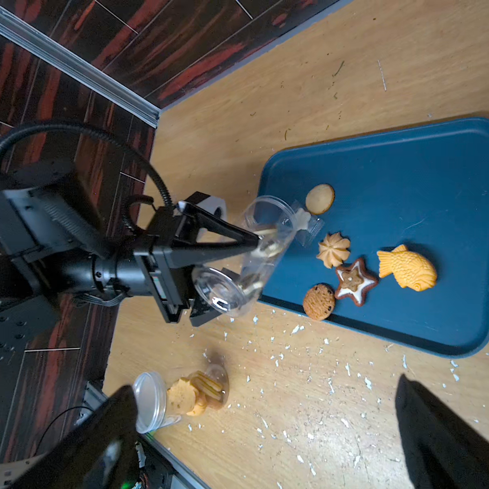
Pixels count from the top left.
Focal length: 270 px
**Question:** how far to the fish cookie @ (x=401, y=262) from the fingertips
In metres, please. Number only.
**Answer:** 0.236

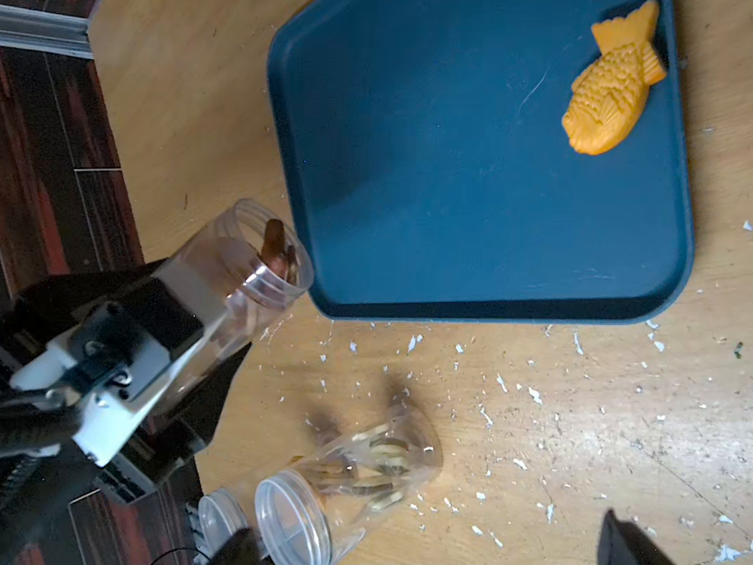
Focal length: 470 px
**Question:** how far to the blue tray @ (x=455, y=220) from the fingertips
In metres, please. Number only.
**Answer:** 0.226

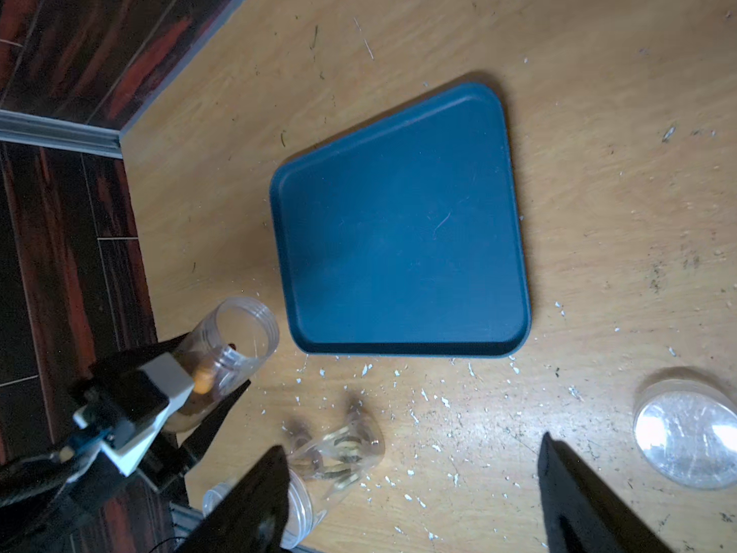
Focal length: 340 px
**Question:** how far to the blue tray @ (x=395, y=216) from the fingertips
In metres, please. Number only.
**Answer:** 0.271

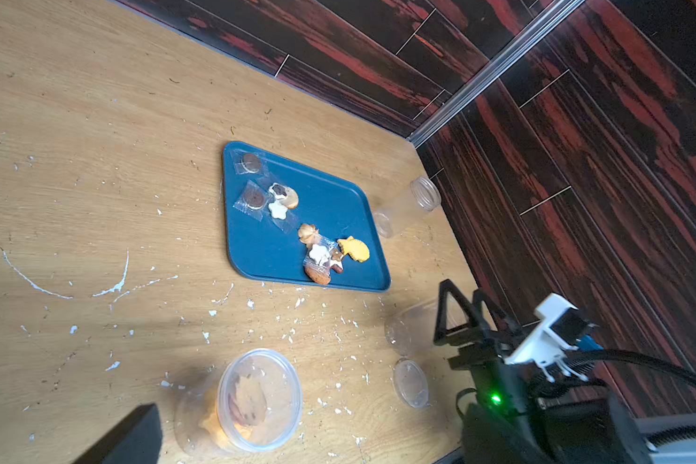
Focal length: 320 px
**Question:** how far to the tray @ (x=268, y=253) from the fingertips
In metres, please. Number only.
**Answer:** 0.355

